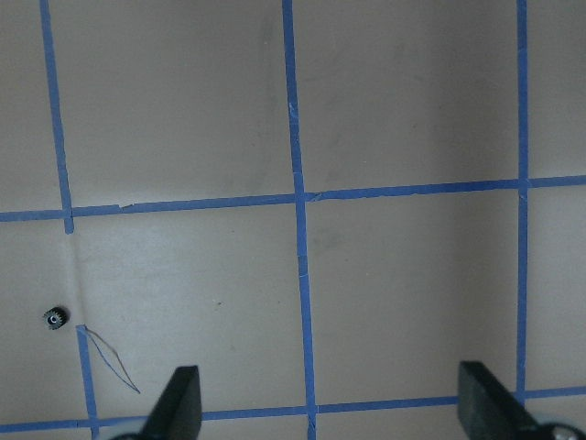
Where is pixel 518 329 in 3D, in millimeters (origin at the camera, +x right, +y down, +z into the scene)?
(248, 121, 472)

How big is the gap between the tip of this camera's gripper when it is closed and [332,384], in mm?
342

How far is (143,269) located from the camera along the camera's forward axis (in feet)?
1.51

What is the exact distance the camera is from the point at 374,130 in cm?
44.3

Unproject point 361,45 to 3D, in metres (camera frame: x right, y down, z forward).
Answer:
(0.067, -0.177, 0.433)

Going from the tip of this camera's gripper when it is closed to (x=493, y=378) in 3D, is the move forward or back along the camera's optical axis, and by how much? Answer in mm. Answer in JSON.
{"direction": "back", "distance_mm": 30}

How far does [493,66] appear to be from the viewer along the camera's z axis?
1.432ft

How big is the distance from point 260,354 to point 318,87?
0.962 ft

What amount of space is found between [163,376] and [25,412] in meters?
0.17

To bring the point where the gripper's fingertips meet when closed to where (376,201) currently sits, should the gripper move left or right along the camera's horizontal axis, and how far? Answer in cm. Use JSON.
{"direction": "right", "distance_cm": 7.5}

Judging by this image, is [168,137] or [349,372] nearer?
[168,137]

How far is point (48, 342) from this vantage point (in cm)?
46.8

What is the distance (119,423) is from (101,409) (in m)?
0.03

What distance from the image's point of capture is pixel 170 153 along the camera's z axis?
444mm

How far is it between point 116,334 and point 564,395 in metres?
0.51

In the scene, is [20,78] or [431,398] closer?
[20,78]

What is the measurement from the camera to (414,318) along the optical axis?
469 millimetres

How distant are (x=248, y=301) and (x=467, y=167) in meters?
0.27

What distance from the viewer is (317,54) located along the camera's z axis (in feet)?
1.42

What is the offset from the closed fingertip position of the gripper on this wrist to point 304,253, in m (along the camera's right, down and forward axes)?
(-0.002, -0.022, 0.299)

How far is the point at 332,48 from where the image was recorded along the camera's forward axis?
1.419 ft

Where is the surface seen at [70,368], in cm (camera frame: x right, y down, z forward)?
(-24.9, 16.5, 47.2)

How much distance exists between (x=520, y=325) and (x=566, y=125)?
221 mm

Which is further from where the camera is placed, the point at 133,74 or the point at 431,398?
the point at 431,398

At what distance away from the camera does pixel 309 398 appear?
47.9 centimetres
